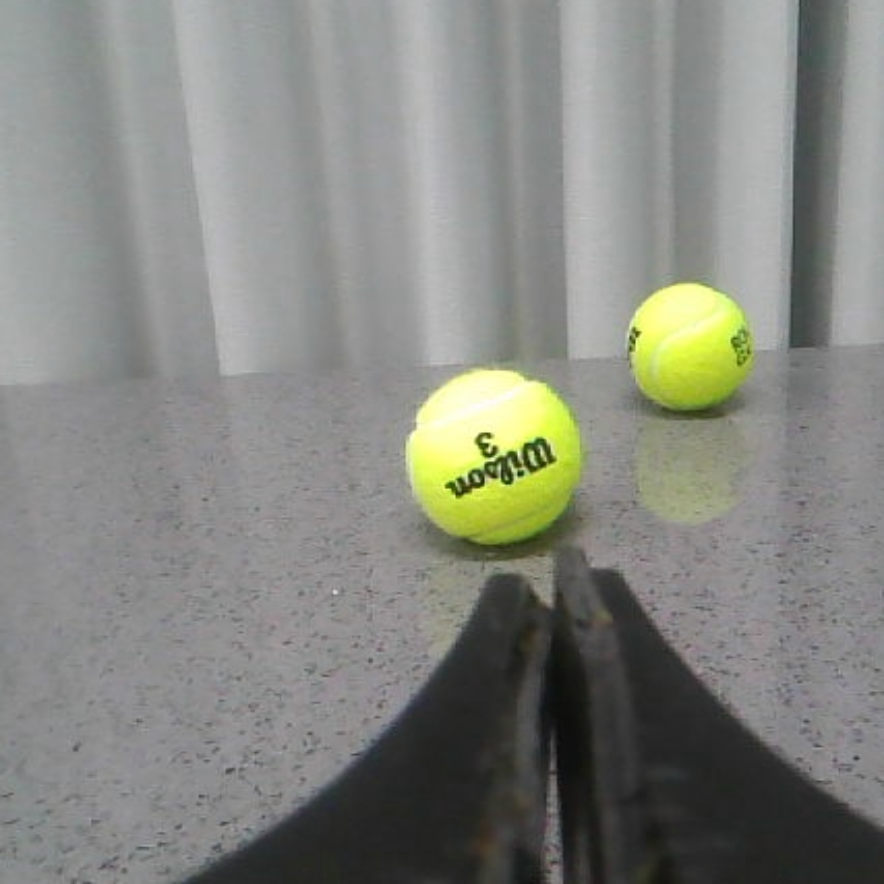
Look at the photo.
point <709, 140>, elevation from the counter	132 millimetres
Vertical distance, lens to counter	170 millimetres
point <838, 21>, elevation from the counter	199 millimetres
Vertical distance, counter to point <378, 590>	0 millimetres
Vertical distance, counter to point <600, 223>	87 millimetres
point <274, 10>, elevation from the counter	221 millimetres
